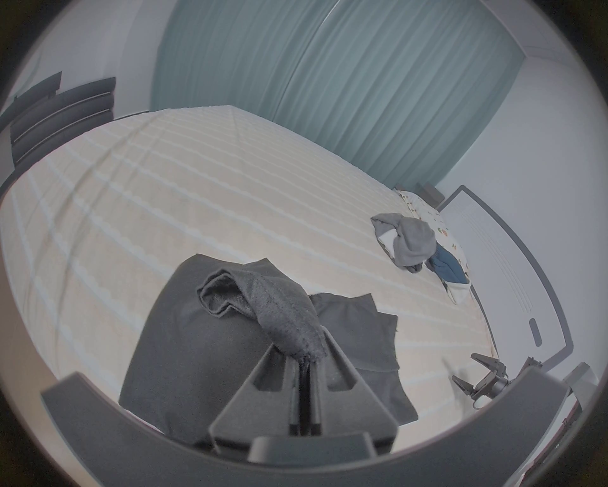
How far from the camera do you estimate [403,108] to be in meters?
0.986

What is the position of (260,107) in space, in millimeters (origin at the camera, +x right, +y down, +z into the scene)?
(-370, -1189, 1151)

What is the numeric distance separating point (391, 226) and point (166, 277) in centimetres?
59.8

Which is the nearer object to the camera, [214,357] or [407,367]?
[214,357]

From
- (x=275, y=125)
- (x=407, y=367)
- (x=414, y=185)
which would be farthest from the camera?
(x=414, y=185)

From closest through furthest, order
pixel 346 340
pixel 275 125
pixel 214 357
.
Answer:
1. pixel 214 357
2. pixel 346 340
3. pixel 275 125

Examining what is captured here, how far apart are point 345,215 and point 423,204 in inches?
37.40

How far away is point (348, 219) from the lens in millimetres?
491

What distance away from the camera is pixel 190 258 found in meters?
0.203

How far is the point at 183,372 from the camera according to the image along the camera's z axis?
4.42 inches

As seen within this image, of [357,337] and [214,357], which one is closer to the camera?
[214,357]

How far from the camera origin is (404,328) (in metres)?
0.305

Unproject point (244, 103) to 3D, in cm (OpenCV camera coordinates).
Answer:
(-51.5, -124.3, 112.7)

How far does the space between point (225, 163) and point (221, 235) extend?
25.9 centimetres

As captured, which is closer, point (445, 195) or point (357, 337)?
point (357, 337)

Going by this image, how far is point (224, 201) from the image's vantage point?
1.015 ft

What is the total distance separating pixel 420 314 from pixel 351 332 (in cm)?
27.3

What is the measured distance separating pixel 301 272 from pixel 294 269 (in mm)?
15

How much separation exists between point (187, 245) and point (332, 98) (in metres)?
1.505

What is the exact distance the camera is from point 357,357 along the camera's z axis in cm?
20.4

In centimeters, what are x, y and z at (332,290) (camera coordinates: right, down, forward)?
(5.4, 8.5, 28.9)

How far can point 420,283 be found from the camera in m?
0.460

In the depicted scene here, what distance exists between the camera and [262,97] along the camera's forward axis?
1093mm
